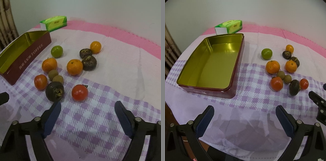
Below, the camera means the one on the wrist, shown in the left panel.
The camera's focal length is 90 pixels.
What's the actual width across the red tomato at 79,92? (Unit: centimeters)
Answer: Approximately 3.1 centimeters.
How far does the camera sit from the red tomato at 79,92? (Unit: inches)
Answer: Approximately 6.0 inches.
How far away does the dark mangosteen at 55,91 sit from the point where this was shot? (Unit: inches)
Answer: Approximately 5.7 inches.
